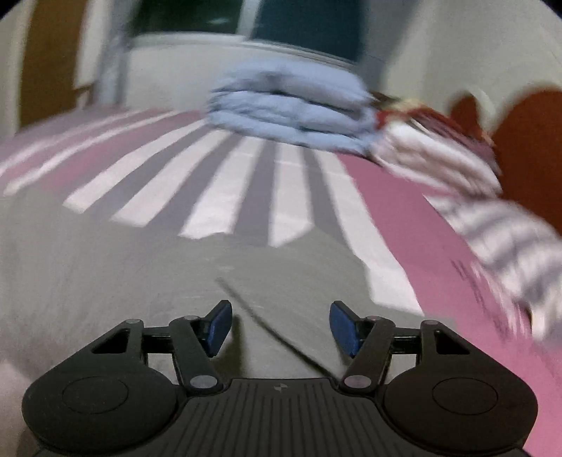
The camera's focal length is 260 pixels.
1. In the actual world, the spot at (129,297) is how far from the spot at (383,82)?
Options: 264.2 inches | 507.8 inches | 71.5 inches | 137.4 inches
71.5 inches
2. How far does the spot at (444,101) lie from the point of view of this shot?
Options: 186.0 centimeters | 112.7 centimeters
112.7 centimeters
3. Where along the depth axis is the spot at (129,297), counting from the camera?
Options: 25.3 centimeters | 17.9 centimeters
17.9 centimeters
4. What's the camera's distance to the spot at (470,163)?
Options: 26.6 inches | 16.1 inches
26.6 inches
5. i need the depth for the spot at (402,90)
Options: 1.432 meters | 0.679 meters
1.432 meters
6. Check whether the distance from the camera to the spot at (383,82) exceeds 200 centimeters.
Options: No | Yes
No
